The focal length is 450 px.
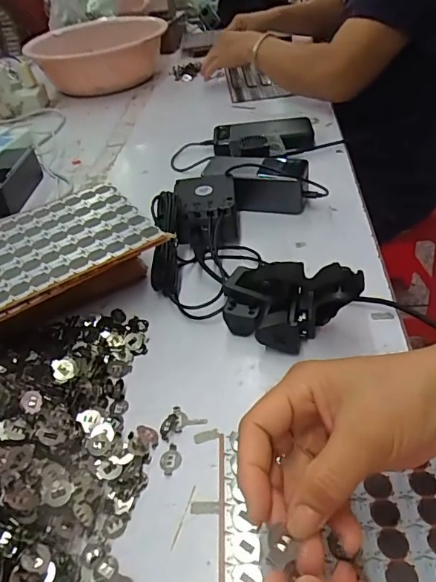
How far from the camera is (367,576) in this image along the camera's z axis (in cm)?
26.6

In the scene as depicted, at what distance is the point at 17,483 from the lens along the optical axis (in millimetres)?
304

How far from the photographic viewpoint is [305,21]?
1.072 metres

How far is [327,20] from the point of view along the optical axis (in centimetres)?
107.1

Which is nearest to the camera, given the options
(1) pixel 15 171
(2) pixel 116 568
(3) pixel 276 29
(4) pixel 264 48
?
(2) pixel 116 568

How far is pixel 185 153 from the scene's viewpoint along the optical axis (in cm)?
71.9

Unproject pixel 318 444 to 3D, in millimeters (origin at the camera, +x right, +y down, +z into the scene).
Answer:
(58, 88, 259)

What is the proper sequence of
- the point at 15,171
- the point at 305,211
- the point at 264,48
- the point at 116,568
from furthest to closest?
the point at 264,48 > the point at 15,171 > the point at 305,211 > the point at 116,568

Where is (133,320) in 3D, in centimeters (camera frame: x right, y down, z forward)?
(-8.4, 2.9, 44.8)

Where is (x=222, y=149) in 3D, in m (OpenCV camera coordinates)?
(0.006, -0.219, 0.695)

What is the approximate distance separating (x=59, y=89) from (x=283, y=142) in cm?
66.8

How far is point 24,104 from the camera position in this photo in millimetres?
973

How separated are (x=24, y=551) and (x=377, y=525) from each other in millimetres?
221

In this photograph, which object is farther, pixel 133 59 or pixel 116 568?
pixel 133 59

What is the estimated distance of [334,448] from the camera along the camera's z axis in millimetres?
222

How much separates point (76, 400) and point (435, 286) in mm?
1134

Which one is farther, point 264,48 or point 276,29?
point 276,29

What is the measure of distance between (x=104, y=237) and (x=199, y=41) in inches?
37.64

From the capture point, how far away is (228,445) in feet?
1.115

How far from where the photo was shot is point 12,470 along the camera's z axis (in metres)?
0.309

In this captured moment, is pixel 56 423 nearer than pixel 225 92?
Yes

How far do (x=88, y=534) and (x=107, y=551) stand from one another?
0.018 m

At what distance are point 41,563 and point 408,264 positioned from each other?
135.4 centimetres
